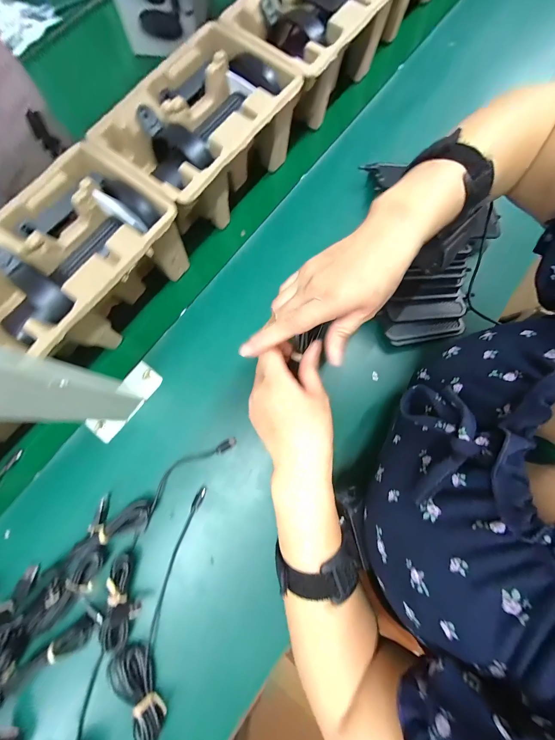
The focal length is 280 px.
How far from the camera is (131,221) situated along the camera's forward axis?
31.3cm

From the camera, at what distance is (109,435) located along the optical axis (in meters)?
0.346

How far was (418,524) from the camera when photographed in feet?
0.613

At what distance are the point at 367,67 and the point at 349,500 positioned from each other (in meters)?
0.658

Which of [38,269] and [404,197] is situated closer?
[404,197]

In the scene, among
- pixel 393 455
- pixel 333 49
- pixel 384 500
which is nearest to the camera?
pixel 384 500

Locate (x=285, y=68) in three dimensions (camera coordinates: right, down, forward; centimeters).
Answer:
(1.0, -36.5, 34.0)

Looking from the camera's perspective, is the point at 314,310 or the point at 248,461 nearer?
the point at 314,310

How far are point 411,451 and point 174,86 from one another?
0.497m

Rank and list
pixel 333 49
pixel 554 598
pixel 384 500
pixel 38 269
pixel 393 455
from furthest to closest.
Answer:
pixel 333 49, pixel 38 269, pixel 393 455, pixel 384 500, pixel 554 598

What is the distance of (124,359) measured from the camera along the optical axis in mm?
380

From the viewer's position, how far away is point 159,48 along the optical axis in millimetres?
478

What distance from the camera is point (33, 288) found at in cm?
28.5

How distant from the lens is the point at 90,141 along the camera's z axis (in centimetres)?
31.4

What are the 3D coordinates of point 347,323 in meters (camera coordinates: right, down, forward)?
(0.059, -0.039, 0.236)

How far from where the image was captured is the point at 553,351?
7.45 inches

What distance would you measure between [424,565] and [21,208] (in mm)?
492

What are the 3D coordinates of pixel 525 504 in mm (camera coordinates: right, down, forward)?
(131, 71, 148)

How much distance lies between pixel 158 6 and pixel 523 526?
0.763m

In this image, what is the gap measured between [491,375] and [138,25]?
2.386 ft

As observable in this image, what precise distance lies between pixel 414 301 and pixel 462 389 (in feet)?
0.619

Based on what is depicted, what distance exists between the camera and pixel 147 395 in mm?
359

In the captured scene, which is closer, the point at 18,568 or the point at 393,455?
the point at 393,455
